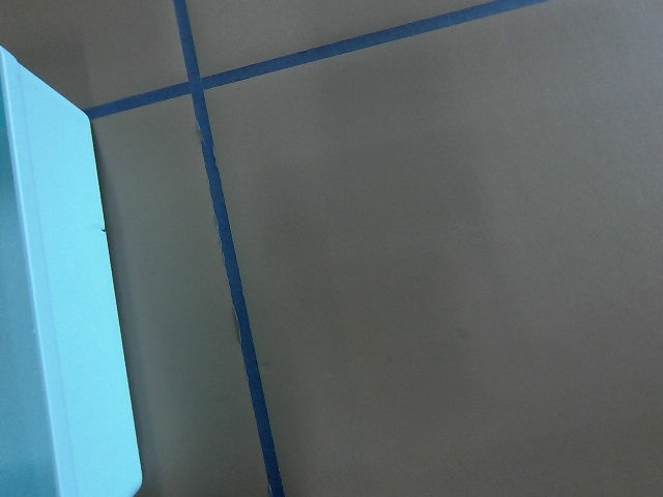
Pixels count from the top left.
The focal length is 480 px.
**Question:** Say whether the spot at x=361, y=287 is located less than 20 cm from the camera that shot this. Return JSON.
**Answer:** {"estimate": false}

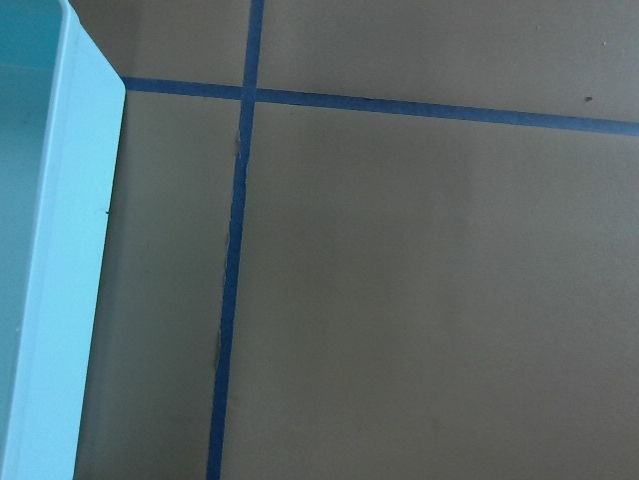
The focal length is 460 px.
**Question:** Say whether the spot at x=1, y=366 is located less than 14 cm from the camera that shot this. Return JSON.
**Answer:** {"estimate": false}

